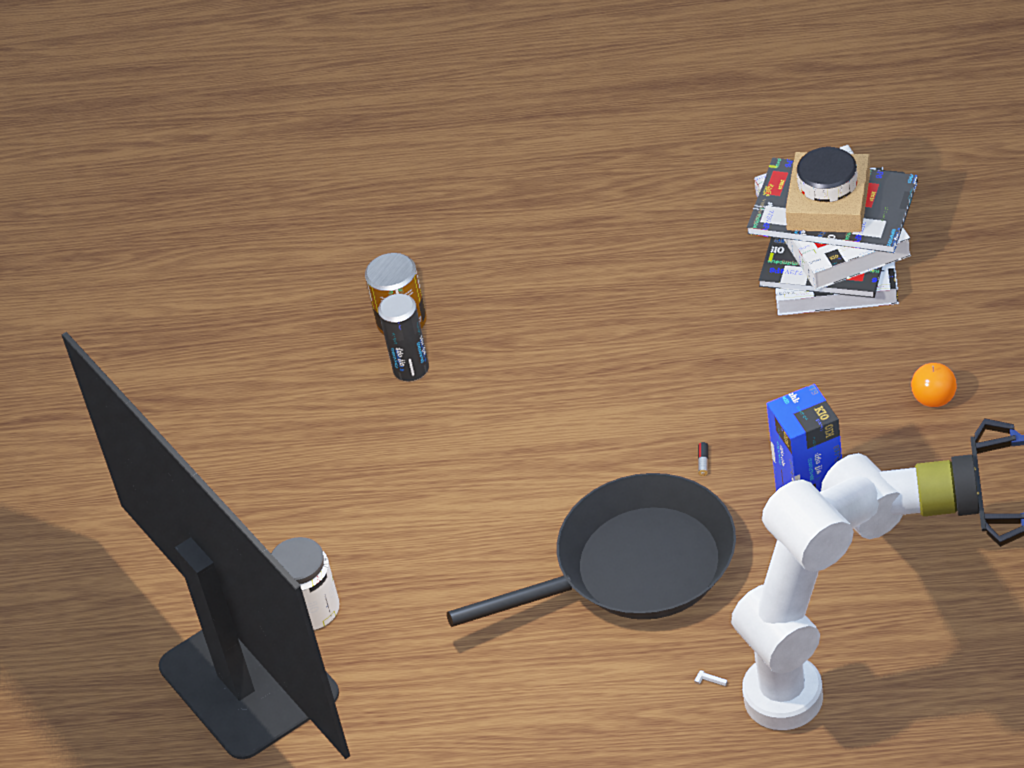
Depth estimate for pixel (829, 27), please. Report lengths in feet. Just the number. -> 15.9
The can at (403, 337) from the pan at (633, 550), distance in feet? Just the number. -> 1.5
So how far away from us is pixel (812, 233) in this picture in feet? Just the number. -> 14.5
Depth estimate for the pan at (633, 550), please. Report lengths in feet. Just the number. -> 13.7
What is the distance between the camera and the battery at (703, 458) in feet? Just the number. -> 14.0
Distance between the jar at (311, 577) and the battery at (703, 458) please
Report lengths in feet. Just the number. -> 1.9
